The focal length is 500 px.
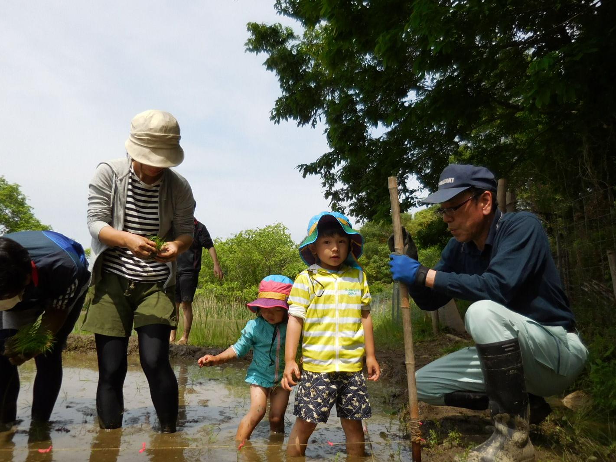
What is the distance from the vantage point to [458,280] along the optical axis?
2830 mm

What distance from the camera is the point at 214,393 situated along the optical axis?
509cm

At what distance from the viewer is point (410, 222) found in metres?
42.8

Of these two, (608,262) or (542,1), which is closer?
(608,262)

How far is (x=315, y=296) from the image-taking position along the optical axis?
3111 mm

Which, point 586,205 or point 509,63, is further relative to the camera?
point 509,63

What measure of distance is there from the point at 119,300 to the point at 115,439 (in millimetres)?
915

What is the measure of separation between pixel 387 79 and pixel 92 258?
6.83m

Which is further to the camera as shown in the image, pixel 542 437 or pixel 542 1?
pixel 542 1

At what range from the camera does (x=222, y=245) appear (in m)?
30.8

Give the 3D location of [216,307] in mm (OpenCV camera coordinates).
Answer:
(-2048, 1704, 11055)

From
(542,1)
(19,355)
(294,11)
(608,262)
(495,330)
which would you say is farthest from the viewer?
(294,11)

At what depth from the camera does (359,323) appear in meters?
3.10

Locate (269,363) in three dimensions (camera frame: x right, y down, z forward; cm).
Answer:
(-28, 96, 362)

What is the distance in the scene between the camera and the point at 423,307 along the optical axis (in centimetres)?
344

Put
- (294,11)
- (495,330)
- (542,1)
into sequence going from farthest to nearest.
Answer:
(294,11), (542,1), (495,330)

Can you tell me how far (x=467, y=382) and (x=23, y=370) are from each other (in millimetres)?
5345

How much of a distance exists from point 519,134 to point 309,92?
6.01m

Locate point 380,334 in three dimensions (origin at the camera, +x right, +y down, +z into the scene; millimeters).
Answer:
(1425, 2038, 9850)

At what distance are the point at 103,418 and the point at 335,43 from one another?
6.37 m

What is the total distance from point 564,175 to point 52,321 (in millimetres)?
6074

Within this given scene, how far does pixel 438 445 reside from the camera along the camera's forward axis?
3146 mm

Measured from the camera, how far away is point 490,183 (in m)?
3.07
